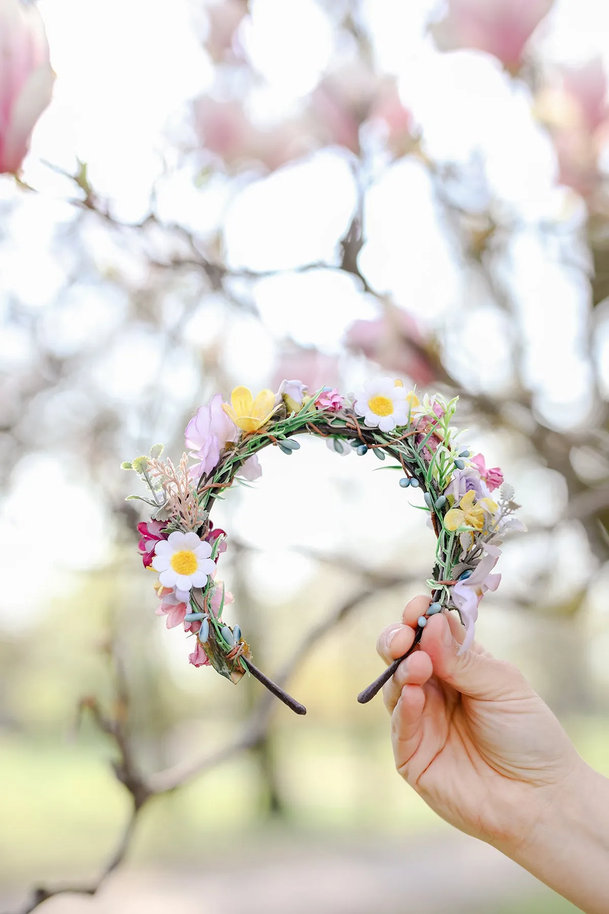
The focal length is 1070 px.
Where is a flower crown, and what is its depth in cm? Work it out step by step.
Pixel: (344, 432)
Endpoints: (139, 528), (500, 476)
Size in the image = sqrt((500 - 139)^2 + (528 - 476)^2) = 365 px
True size ≈ 19.8 cm
Distance from the camera = focal length * true size / size in the image = 1070 * 19.8 / 365 = 58.0 cm
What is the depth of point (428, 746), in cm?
64.4
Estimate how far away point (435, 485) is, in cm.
58.9
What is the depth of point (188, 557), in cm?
56.2
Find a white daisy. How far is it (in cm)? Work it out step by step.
Pixel: (182, 561)
Endpoints: (154, 549), (212, 573)
Size in the image = sqrt((212 - 154)^2 + (573 - 549)^2) = 63 px
True size ≈ 3.3 cm
Distance from the camera = focal length * true size / size in the image = 1070 * 3.3 / 63 = 56.0 cm
